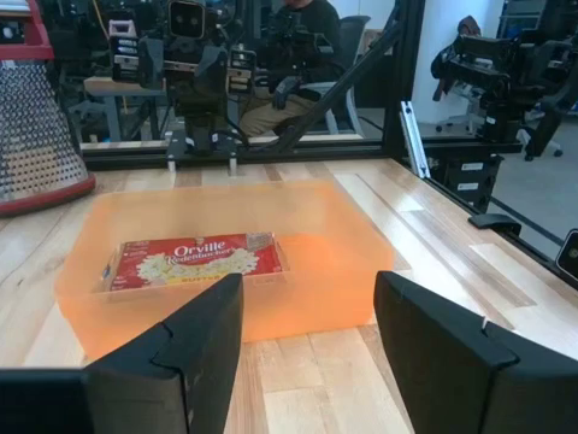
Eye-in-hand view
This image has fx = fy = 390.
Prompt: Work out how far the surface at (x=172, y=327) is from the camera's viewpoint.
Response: about 7.0 cm

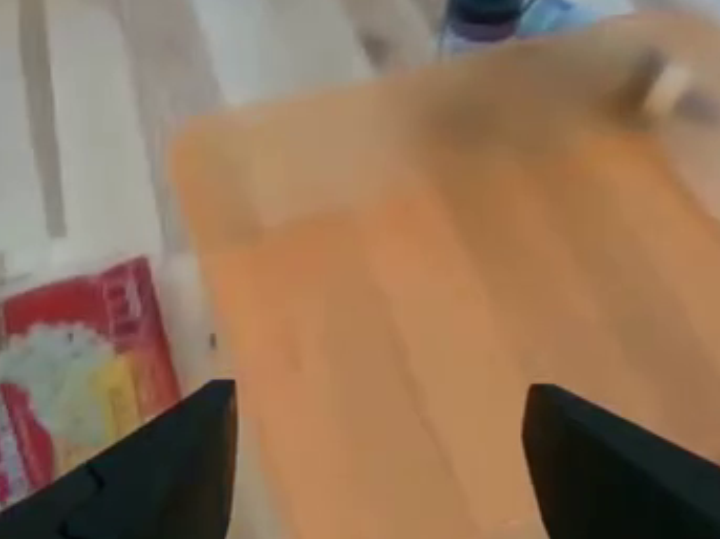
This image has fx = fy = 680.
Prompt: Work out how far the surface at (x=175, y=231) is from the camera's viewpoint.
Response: about 32.2 cm

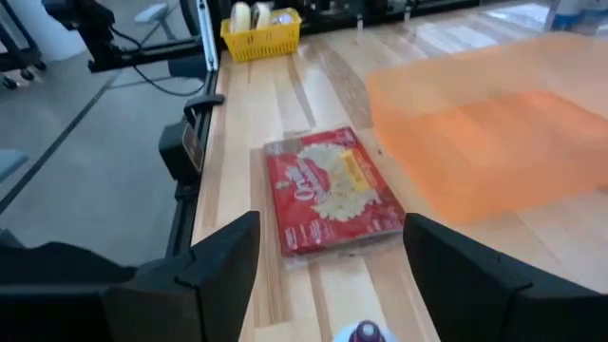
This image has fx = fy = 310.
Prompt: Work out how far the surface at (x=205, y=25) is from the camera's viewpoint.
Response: about 60.4 cm

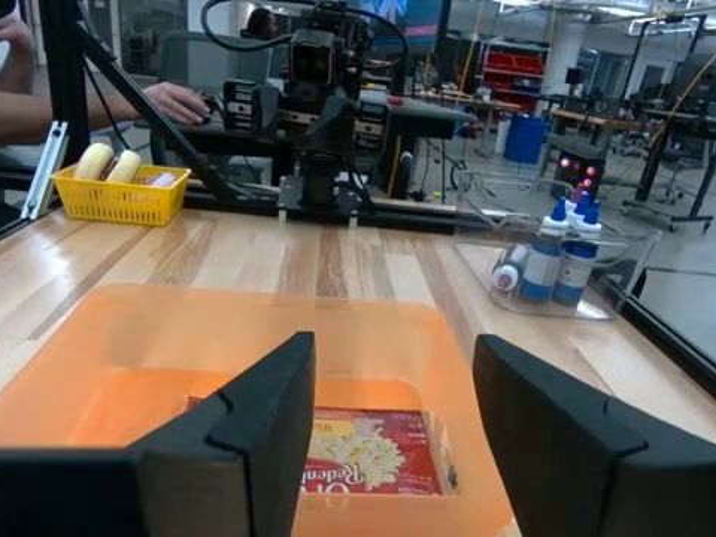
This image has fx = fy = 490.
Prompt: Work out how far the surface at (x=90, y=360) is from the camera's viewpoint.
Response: about 33.3 cm

